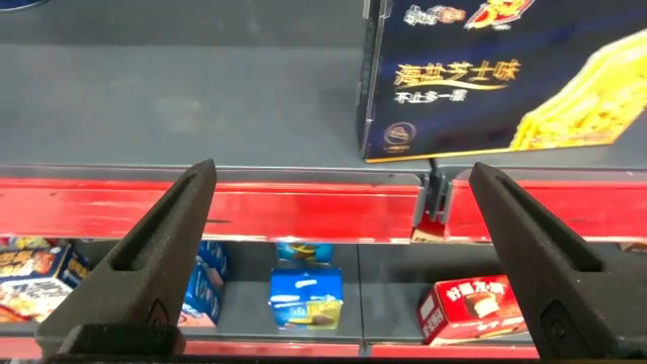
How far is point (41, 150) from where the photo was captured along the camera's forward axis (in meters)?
0.209

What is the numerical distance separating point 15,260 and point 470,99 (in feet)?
1.844

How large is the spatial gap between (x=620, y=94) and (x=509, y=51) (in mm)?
81

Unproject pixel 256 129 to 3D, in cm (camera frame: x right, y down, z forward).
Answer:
(-4.4, -3.4, 22.0)

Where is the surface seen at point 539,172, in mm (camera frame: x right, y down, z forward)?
(131, -5, 197)

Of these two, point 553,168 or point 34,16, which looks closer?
point 553,168

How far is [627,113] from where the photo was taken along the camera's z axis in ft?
0.624

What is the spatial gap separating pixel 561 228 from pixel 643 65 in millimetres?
144

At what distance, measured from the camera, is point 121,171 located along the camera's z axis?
199 millimetres

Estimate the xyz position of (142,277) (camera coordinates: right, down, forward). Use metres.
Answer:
(-0.040, 0.022, 0.073)

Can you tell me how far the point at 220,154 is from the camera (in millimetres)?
207

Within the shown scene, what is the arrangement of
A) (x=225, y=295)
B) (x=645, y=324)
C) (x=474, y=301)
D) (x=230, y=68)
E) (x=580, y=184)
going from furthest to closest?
1. (x=225, y=295)
2. (x=474, y=301)
3. (x=230, y=68)
4. (x=580, y=184)
5. (x=645, y=324)

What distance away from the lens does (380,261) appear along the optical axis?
23.08 inches

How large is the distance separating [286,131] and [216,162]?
4.9 centimetres

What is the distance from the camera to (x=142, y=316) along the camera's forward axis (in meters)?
0.069

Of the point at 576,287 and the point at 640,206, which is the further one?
the point at 640,206

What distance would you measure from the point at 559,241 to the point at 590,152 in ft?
0.539

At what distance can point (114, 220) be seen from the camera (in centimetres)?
20.8

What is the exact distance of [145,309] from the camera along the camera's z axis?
0.232 feet

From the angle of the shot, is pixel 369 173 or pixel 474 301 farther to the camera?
pixel 474 301

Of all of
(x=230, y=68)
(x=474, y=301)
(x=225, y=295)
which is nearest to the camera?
(x=230, y=68)

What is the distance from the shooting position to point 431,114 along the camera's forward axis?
17.8 centimetres

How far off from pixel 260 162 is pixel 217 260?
1.252 feet
